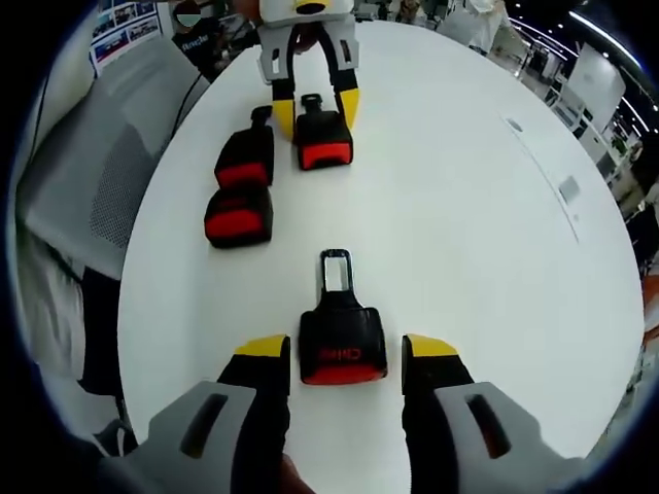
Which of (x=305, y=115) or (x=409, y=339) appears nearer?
(x=409, y=339)

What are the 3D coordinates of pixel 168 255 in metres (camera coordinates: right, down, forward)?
(-0.154, 0.008, 0.158)

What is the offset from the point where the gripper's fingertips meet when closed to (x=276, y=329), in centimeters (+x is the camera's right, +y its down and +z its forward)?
(-4.4, -0.5, 1.2)

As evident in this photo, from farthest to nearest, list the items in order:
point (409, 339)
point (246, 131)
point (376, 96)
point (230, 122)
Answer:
1. point (376, 96)
2. point (230, 122)
3. point (246, 131)
4. point (409, 339)

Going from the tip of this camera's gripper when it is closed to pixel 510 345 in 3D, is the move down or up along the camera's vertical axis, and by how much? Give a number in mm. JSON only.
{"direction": "down", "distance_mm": 24}

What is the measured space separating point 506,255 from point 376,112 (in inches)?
9.63

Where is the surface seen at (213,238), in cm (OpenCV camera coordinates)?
(-9.2, -0.7, 14.7)

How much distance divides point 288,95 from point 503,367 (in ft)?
1.025

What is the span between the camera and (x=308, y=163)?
0.191m

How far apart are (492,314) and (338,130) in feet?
0.707

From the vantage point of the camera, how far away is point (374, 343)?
0.363 feet

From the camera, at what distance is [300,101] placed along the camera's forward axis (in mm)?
263

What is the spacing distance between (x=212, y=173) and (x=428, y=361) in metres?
0.251

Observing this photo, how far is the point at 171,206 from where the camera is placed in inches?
7.22

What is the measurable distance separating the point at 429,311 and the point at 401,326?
26 millimetres

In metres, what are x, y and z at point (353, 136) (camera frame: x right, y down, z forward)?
(0.022, -0.129, 0.231)

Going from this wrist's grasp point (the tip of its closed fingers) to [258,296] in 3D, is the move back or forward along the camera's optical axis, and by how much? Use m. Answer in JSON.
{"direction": "forward", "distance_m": 0.022}

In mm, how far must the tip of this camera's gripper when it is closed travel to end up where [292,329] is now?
35

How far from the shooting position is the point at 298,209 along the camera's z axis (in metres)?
0.181

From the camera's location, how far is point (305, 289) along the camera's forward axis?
151 millimetres

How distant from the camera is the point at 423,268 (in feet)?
0.527

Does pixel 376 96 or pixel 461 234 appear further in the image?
pixel 376 96

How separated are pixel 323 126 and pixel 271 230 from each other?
0.374ft

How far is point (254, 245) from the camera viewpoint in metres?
0.166

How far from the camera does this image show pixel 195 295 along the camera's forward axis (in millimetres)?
145

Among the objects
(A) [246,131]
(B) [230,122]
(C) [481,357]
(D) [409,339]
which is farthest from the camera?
(B) [230,122]

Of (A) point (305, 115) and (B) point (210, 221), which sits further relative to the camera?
(A) point (305, 115)
